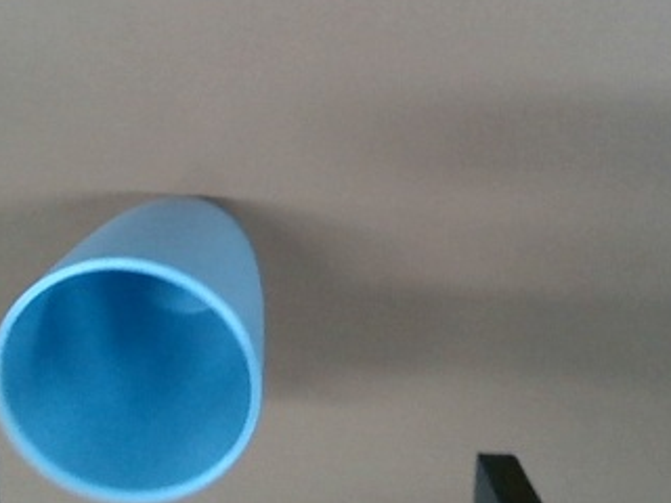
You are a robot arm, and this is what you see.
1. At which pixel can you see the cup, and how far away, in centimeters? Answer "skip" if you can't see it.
128,374, 30 centimetres
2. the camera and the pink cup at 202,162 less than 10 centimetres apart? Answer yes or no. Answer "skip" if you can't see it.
skip
